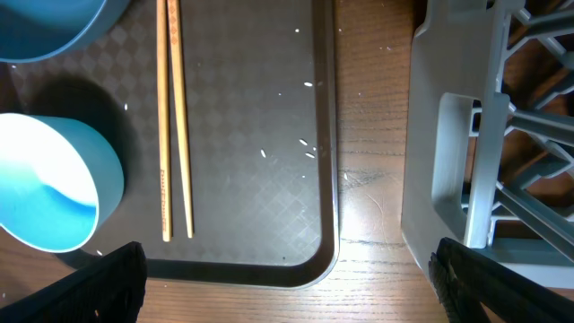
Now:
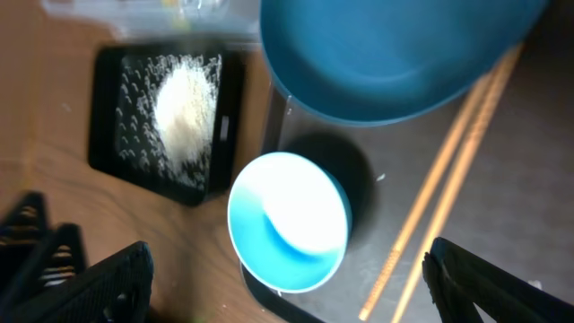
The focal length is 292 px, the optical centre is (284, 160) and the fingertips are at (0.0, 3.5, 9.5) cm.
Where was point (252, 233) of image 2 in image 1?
[34, 209]
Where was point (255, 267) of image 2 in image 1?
[43, 242]
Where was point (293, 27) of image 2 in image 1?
out of view
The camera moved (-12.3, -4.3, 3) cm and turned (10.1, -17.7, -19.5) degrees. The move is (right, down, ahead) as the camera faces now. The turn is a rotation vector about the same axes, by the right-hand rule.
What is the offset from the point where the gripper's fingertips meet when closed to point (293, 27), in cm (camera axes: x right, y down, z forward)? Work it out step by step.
In image 1: out of view, so can't triangulate
Estimated depth ~ 27.2 cm
Right of the camera = (x - centre x) * depth / focal length = (293 - 284) * 27.2 / 292 = 0.8 cm
Down from the camera = (y - centre y) * depth / focal length = (27 - 160) * 27.2 / 292 = -12.4 cm
From the fingertips = (right, down, depth) - fingertips = (0.8, -12.4, 27.2) - (0.0, 3.5, 9.5) = (0.8, -15.9, 17.7) cm
Between the fingers? no
